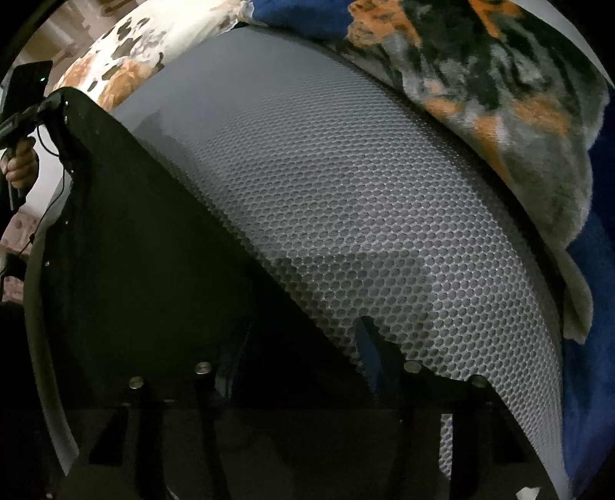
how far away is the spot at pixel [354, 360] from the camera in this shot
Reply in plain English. The z-distance from the camera to the spot at pixel [354, 360] is 4.6in.
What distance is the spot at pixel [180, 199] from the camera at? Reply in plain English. From where the picture was taken, the spot at pixel [180, 199] is about 6.7in away.
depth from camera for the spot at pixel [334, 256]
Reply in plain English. The depth of the spot at pixel [334, 256] is 5.2in.
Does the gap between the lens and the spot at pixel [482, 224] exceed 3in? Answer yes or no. Yes.
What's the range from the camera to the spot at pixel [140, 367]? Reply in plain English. The spot at pixel [140, 367] sits 5.4in from the camera.
